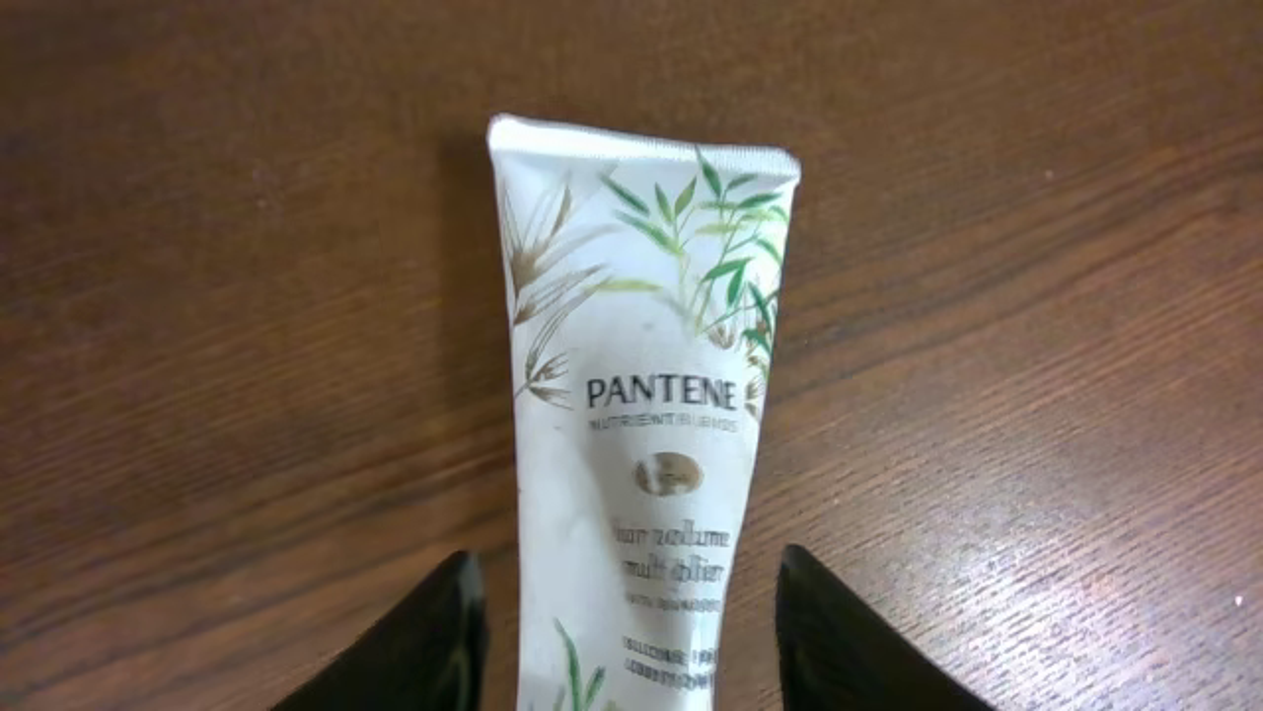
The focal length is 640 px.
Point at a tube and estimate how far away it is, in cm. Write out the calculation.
Location: (642, 218)
Edge pixels: (516, 413), (762, 413)
Span in pixels = 762 - 516 = 246 px
Real span ≈ 6.1 cm
Distance from the camera = focal length · real span / span in pixels = 640 · 6.1 / 246 = 15.9 cm
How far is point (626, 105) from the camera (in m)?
0.181
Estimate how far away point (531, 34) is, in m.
0.180
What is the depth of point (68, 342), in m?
0.150
